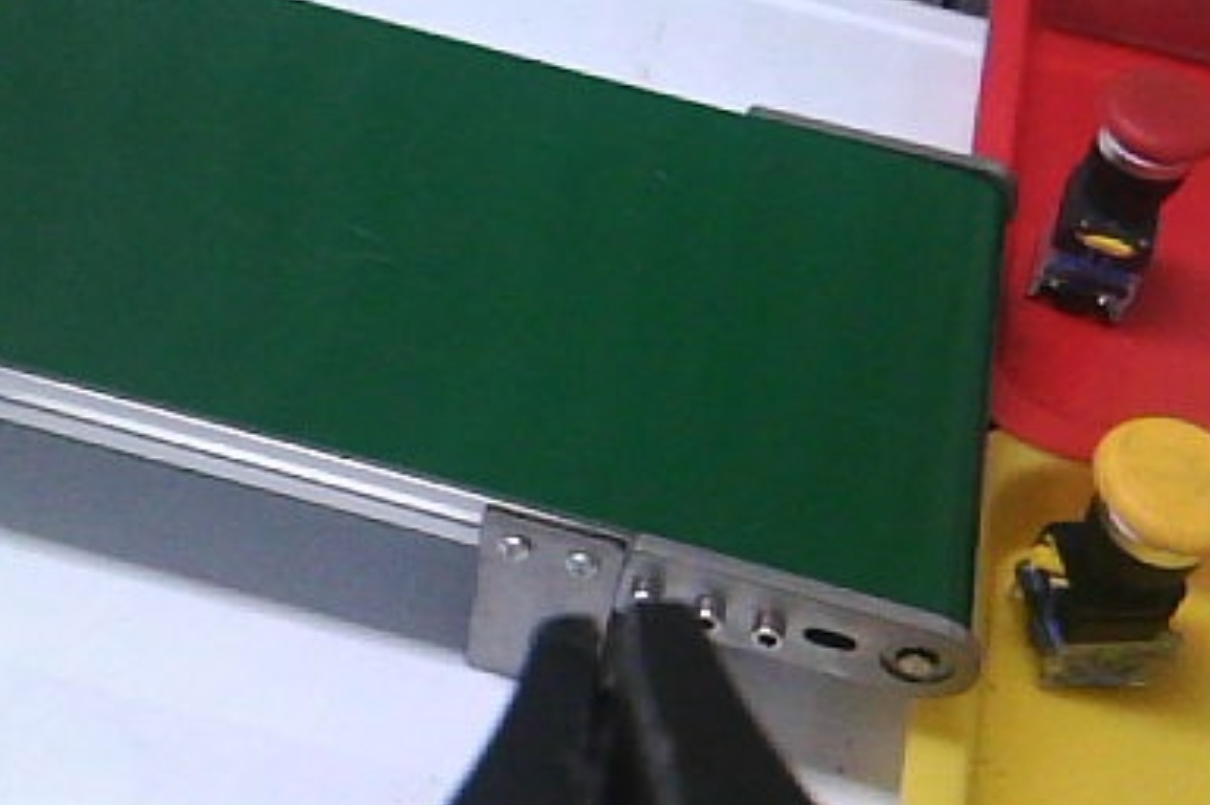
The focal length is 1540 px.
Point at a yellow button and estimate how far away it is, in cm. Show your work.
Pixel: (1177, 495)
Endpoints: (1175, 419), (1175, 564)
Size in pixels = 564 − 419 = 145 px
Real size ≈ 3.6 cm
Depth = focal length × real size / size in pixels = 1540 × 3.6 / 145 = 38.2 cm
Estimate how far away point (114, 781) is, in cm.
36.3
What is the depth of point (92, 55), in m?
0.422
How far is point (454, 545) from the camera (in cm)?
36.7
